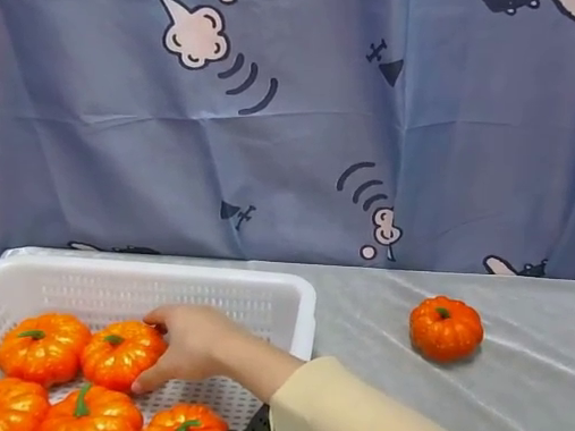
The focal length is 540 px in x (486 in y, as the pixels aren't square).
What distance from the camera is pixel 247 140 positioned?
2.276 feet

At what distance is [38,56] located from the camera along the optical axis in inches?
25.29

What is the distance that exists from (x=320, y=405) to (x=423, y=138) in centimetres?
38.7

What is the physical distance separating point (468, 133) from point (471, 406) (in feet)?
1.136

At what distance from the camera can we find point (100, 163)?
0.706 meters

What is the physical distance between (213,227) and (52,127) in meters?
0.232

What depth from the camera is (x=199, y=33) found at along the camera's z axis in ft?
2.032

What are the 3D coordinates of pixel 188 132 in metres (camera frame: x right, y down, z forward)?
(-0.117, -0.112, 0.680)

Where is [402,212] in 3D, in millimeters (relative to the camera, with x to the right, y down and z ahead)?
(148, -4, 681)

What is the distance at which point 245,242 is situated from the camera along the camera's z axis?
764mm

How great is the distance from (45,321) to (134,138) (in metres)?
0.246

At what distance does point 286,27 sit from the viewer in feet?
2.001

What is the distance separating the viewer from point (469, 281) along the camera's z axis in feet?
2.405

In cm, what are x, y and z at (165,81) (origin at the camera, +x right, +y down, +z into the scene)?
(-13.8, -17.2, 64.7)

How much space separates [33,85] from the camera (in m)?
0.668

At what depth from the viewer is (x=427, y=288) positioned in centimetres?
72.6
